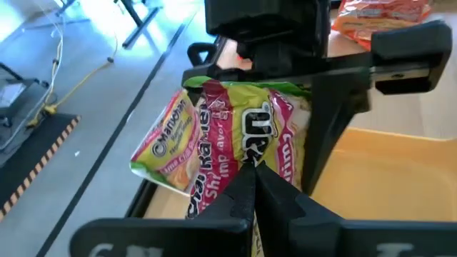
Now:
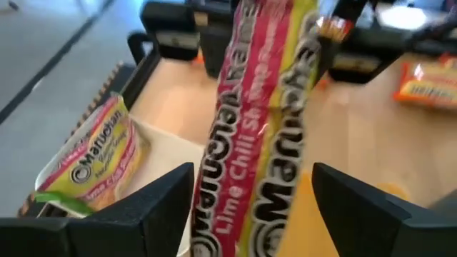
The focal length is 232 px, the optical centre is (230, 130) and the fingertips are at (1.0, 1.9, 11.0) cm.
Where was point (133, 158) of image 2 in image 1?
[198, 141]
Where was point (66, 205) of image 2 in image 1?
[150, 176]
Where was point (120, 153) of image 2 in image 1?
[187, 136]
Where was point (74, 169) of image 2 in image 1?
[154, 145]
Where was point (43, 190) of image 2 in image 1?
[134, 160]
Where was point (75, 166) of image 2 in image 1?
[154, 143]
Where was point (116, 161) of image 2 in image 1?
[185, 142]
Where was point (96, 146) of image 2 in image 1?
[168, 128]
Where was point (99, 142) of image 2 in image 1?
[170, 124]
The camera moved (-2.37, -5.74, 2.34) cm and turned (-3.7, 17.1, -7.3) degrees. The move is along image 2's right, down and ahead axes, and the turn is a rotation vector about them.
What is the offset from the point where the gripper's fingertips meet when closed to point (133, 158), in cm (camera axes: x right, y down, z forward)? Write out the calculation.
Match in image 1: (198, 141)
Lens distortion: small
With the camera's turn undone = (198, 141) rotated by (3.7, -17.1, 7.3) degrees = (122, 117)
Parallax in y = 117 - 158 = -41 px
Pixels from centre = 117 - 130 = -13 px
Depth = (focal length * move down - pixels from centre * move ahead) / parallax = (232 * (-5.74) - (-13) * 2.34) / (-41) = (-1331.68 - (-30.42)) / (-41) = -1301.26 / (-41) = 31.7 cm
Right of the camera = (x - centre x) * depth / focal length = (133 - 230) * 31.7 / 232 = -13.3 cm
Down from the camera = (y - centre y) * depth / focal length = (158 - 130) * 31.7 / 232 = 3.8 cm
From the fingertips = (right, down, depth) - fingertips = (-13.3, 3.8, 31.7) - (1.0, 1.9, 11.0) = (-14.3, 1.9, 20.7) cm
Would closing now pinch that exact spot? no
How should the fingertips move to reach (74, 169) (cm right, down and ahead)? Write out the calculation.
Match in image 1: (154, 145)
Lens distortion: small
With the camera's turn undone = (154, 145) rotated by (3.7, -17.1, 7.3) degrees = (66, 115)
Parallax in y = 115 - 169 = -54 px
Pixels from centre = 115 - 130 = -15 px
Depth = (focal length * move down - pixels from centre * move ahead) / parallax = (232 * (-5.74) - (-15) * 2.34) / (-54) = (-1331.68 - (-35.1)) / (-54) = -1296.58 / (-54) = 24.0 cm
Right of the camera ≈ -16.4 cm
Down from the camera ≈ 4.0 cm
From the fingertips = (right, down, depth) - fingertips = (-16.4, 4.0, 24.0) - (1.0, 1.9, 11.0) = (-17.4, 2.1, 13.0) cm
Would closing now pinch that exact spot? no
